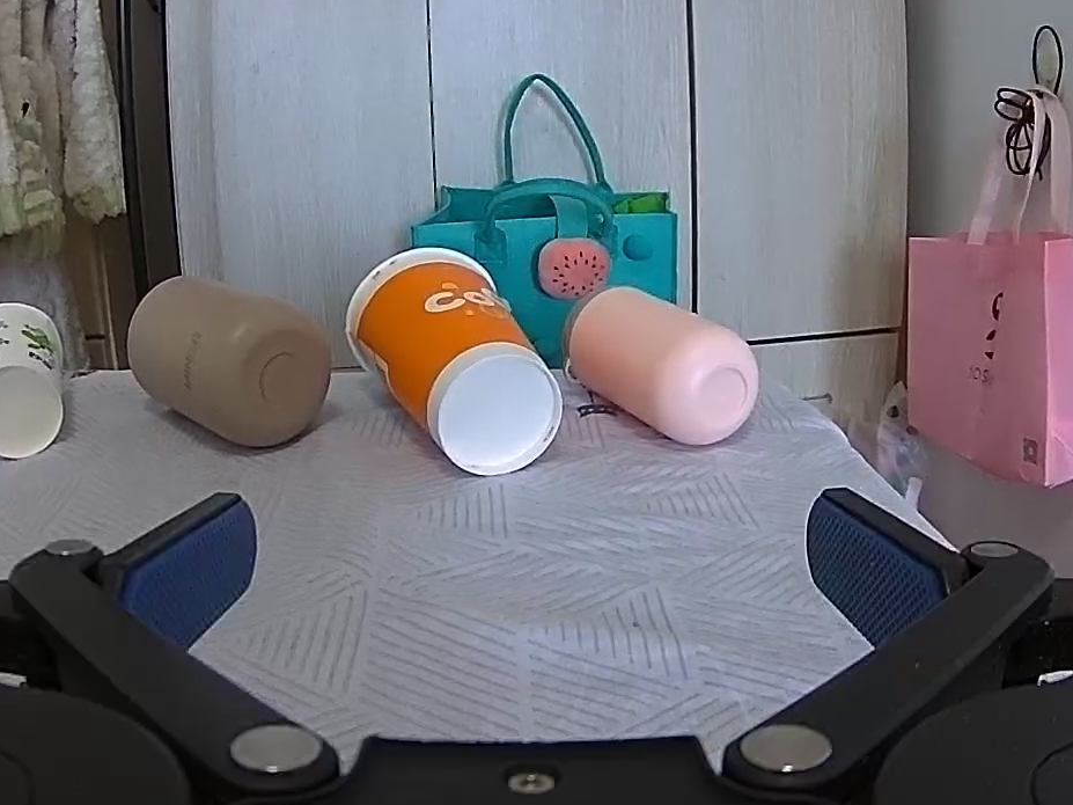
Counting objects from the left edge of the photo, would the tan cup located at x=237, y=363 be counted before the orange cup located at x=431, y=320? yes
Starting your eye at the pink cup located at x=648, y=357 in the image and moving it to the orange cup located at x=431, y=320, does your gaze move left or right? left
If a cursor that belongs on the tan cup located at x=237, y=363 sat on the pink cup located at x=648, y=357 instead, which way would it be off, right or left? right
